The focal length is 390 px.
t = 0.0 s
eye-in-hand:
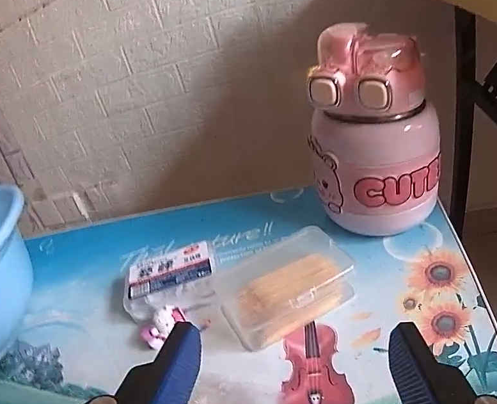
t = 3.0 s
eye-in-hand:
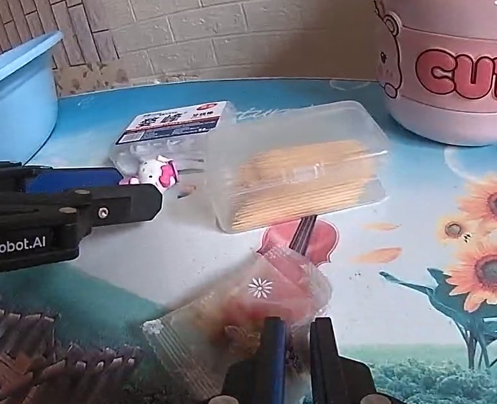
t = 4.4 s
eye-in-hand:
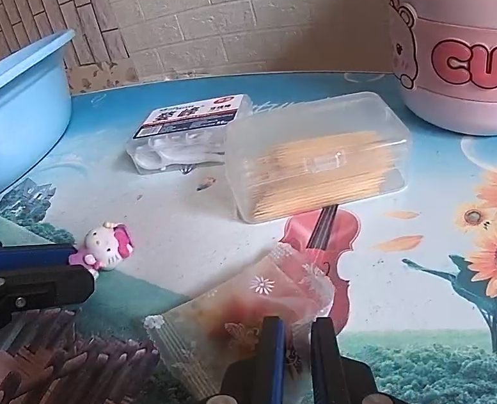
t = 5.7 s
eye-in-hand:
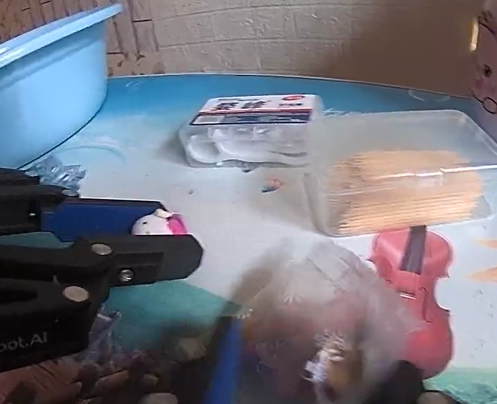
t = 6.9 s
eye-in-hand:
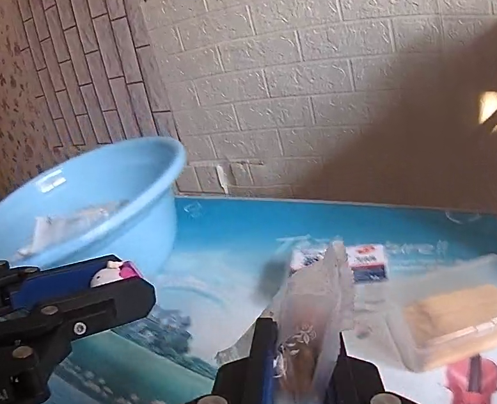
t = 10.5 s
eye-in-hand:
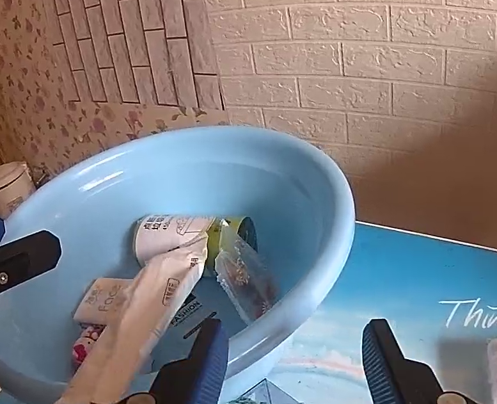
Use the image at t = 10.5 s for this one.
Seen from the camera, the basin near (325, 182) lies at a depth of 23 centimetres.
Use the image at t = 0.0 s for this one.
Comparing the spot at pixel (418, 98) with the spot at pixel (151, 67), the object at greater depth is the spot at pixel (151, 67).
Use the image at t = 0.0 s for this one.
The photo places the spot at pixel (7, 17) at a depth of 71 centimetres.
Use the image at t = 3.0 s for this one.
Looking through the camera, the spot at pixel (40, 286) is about 20 centimetres away.
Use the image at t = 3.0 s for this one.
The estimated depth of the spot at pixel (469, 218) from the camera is 17 centimetres.
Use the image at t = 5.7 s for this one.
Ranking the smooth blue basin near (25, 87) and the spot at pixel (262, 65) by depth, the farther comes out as the spot at pixel (262, 65).
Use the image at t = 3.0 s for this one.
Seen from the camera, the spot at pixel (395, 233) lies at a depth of 17 centimetres.
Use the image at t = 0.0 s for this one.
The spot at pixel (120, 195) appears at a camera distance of 99 centimetres.
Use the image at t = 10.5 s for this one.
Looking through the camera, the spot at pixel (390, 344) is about 9 centimetres away.
